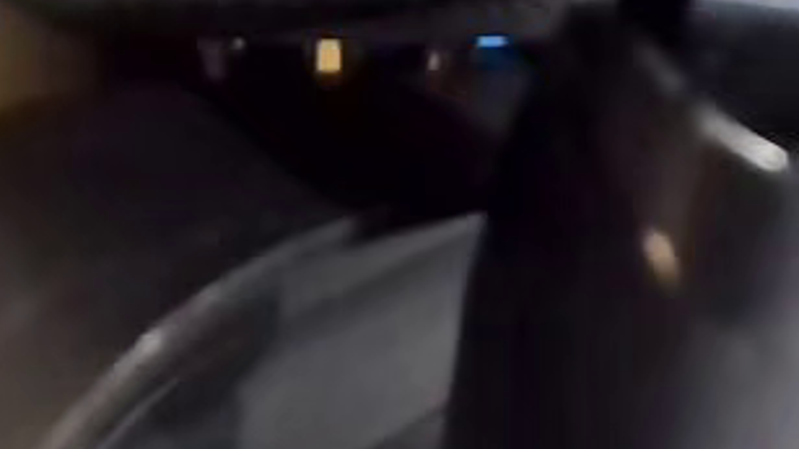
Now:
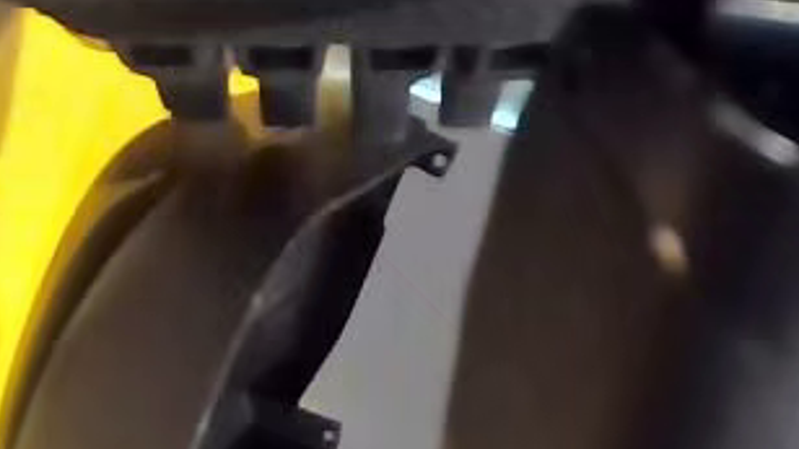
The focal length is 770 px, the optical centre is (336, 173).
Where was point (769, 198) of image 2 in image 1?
on the gripper
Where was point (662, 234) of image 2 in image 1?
on the gripper
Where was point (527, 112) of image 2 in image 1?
on the gripper
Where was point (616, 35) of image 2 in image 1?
on the gripper
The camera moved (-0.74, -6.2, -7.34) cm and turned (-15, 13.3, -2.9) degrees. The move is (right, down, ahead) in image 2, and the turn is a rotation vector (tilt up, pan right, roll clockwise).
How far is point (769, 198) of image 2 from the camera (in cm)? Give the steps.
Same point in image 1: it moves with the camera, so can't triangulate
Depth by eye ~ 4.4 cm
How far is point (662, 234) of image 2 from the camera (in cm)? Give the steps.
Same point in image 1: it moves with the camera, so can't triangulate
Depth by eye ~ 4.9 cm
